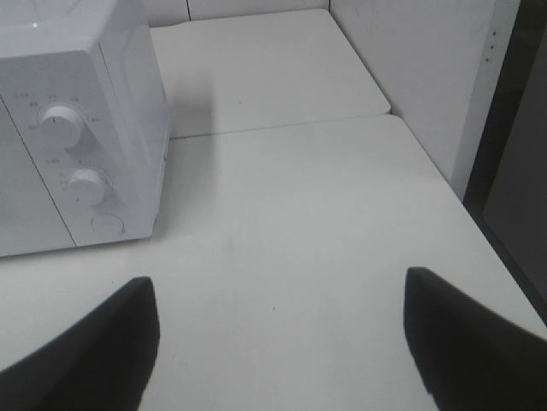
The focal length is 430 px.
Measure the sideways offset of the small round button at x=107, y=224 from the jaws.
Approximately 16.9 cm to the left.

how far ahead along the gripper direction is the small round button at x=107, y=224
Around 31.1 cm to go.

